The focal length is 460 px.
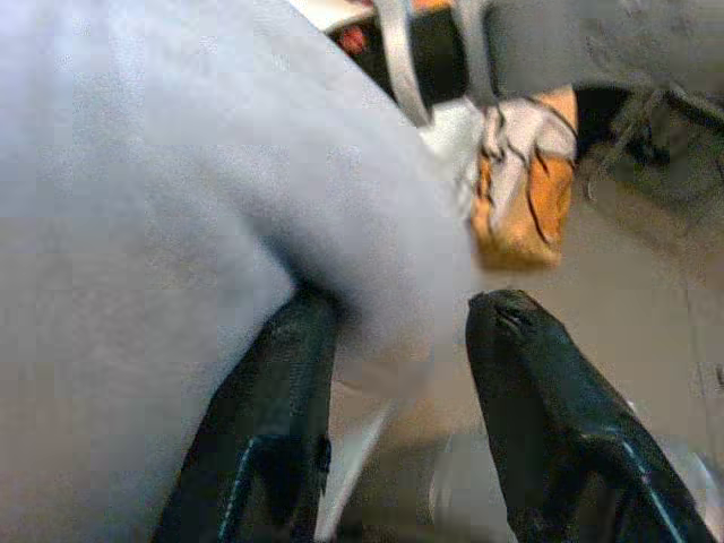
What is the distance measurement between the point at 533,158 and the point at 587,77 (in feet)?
1.55

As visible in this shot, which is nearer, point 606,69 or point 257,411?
point 257,411

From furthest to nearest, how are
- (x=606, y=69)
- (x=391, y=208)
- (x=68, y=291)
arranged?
1. (x=606, y=69)
2. (x=391, y=208)
3. (x=68, y=291)

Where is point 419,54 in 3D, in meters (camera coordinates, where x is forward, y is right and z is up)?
(0.208, 0.024, 0.102)

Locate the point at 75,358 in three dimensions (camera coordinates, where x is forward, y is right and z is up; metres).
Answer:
(0.063, -0.039, -0.011)

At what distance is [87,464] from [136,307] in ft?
0.07

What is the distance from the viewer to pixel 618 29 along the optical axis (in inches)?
7.11

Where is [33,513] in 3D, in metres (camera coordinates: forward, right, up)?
(0.061, -0.044, -0.031)

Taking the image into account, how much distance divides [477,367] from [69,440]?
0.222 ft

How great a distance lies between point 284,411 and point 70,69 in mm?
58

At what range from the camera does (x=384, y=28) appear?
0.658 feet

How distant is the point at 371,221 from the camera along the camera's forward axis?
9.1 cm

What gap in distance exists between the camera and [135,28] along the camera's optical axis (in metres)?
0.07

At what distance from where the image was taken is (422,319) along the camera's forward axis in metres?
0.11

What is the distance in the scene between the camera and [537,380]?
68 mm

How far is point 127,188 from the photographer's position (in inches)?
2.54

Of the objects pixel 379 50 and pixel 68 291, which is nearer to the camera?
pixel 68 291

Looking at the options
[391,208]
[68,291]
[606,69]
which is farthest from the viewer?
[606,69]

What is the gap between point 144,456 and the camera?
0.216 feet

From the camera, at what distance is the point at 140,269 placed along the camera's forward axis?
2.53 inches

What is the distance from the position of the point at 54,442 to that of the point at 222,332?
0.03 metres

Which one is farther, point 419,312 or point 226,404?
point 419,312

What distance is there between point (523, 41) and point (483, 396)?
6.75 inches
